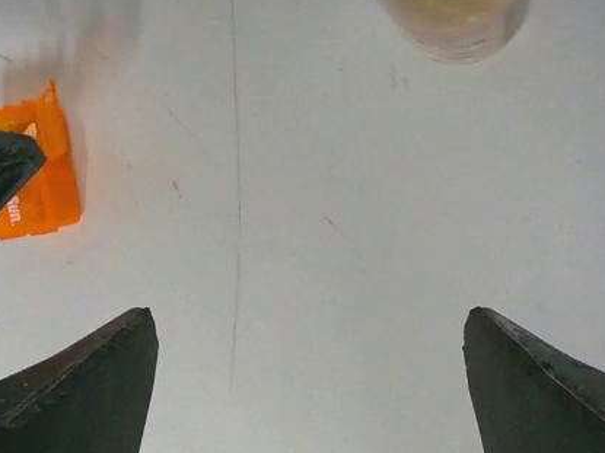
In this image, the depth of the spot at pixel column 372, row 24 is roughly 24.9 cm.
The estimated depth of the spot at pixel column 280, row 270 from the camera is 26.9 cm.
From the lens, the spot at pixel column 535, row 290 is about 23.8 cm away.
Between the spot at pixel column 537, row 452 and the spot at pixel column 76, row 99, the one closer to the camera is the spot at pixel column 537, row 452.
